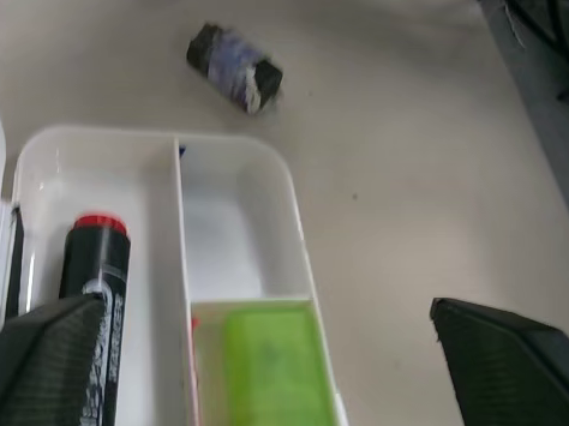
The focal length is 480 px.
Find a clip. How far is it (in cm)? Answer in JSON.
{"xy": [234, 69], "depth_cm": 18.7}
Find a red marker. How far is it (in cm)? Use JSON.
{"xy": [97, 256], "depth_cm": 13.6}
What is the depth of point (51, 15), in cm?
19.2
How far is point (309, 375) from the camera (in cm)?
13.6
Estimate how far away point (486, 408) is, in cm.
8.2
